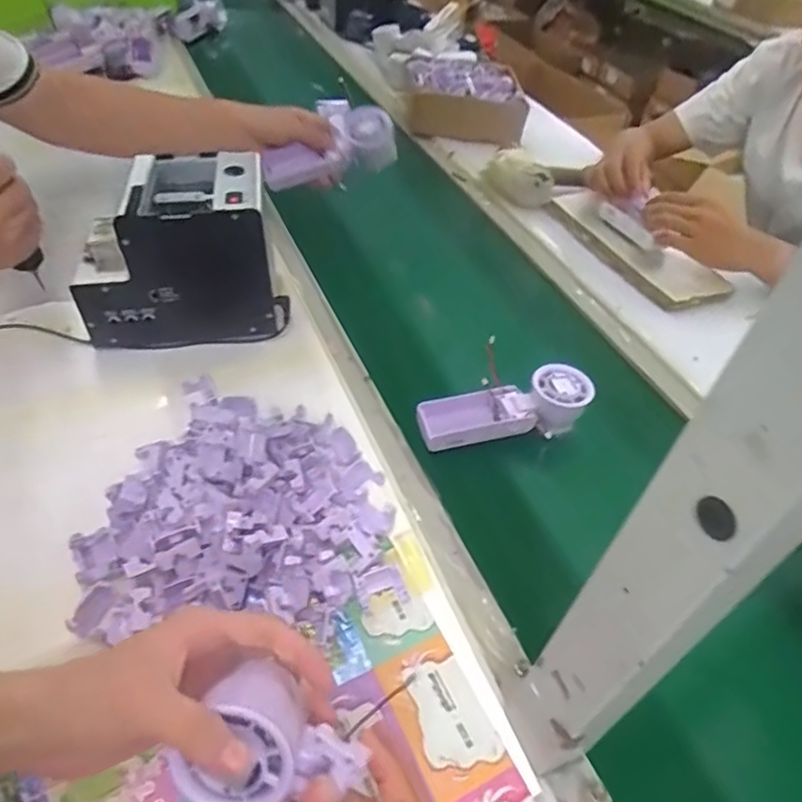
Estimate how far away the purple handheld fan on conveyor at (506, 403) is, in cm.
58.8
